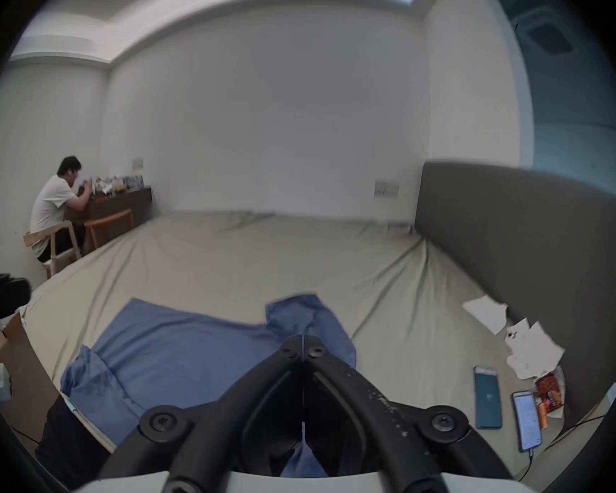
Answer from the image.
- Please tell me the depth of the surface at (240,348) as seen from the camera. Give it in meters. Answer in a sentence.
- In this image, the depth of the surface at (240,348) is roughly 0.378 m.
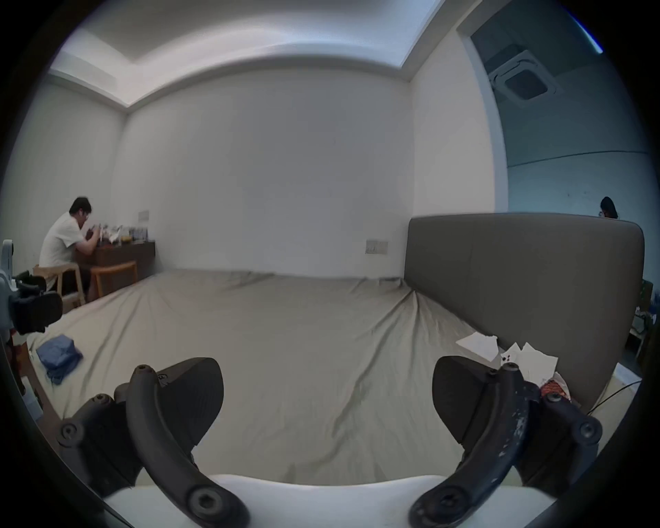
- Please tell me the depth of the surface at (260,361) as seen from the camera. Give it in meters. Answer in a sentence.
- In this image, the depth of the surface at (260,361) is roughly 0.489 m.
